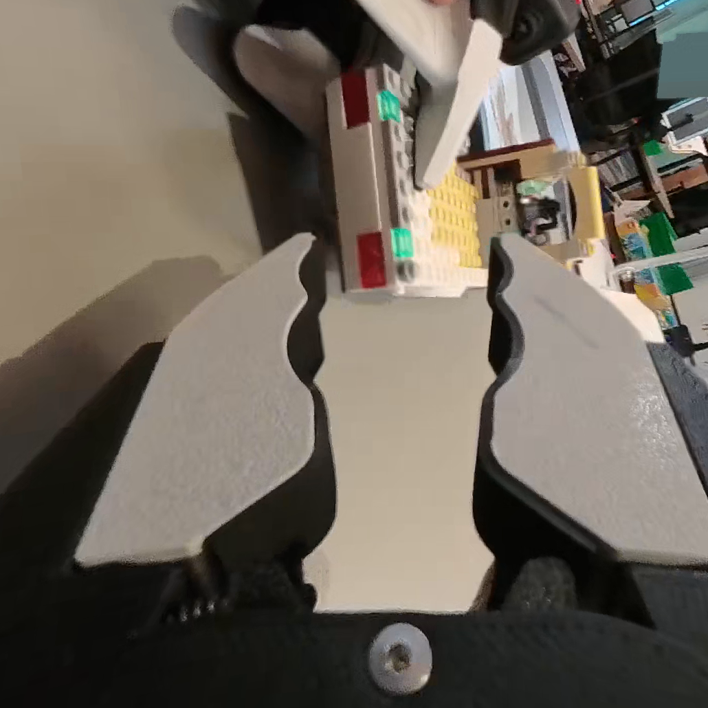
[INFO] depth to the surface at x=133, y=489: 3 in
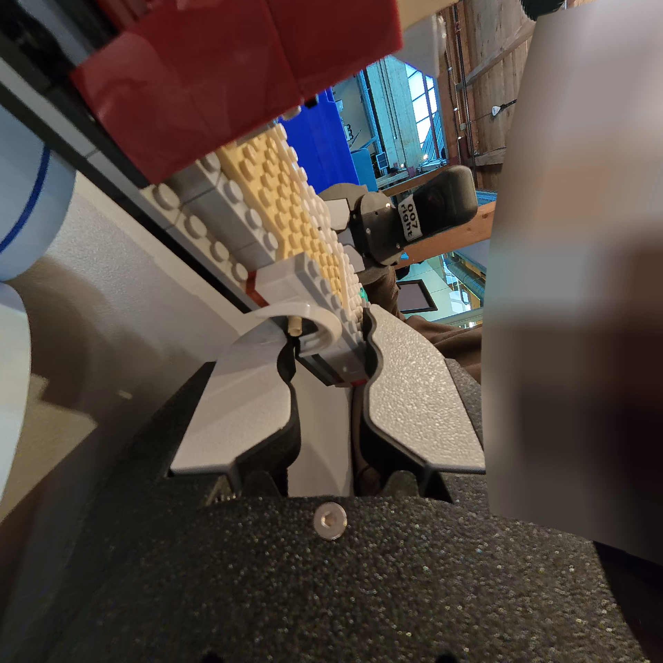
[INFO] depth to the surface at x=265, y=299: 3 in
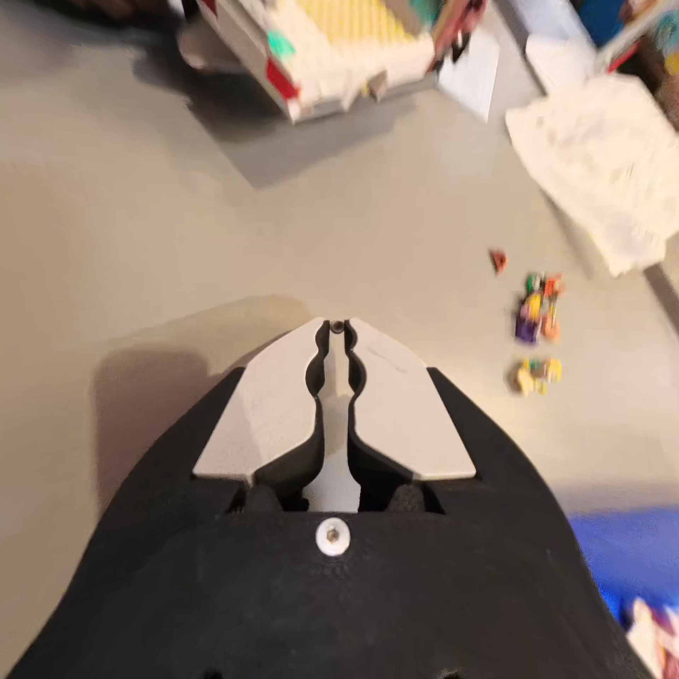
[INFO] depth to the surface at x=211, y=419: 3 in
